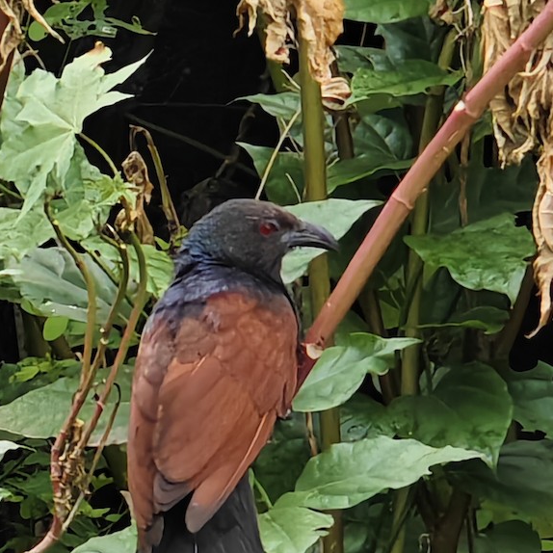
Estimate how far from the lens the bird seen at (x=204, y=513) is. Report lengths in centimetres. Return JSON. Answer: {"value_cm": 119.3}
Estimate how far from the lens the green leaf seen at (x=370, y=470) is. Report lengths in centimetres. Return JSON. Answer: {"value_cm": 135.4}
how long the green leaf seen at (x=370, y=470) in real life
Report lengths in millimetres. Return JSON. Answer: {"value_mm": 133}
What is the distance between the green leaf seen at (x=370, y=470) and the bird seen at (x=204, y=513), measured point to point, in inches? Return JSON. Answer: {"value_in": 7.8}
